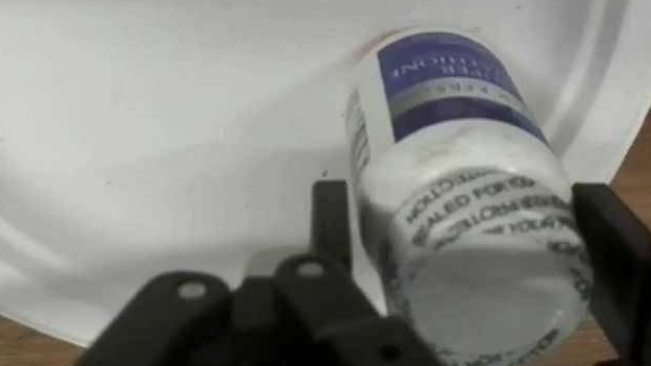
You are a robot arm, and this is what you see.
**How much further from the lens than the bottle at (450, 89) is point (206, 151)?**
From the viewpoint, point (206, 151) is farther than the bottle at (450, 89) by approximately 5.2 centimeters.

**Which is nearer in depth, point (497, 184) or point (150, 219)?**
Comparing how far point (497, 184) and point (150, 219) are from the camera, the nearer is point (497, 184).

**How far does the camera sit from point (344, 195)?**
Seen from the camera, point (344, 195) lies at a depth of 15.4 centimeters.

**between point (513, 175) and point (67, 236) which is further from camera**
When point (513, 175) and point (67, 236) are compared by camera distance, the farther is point (67, 236).

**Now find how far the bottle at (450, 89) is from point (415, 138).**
Measured point to point, point (415, 138) and the bottle at (450, 89) are 1.9 centimeters apart.

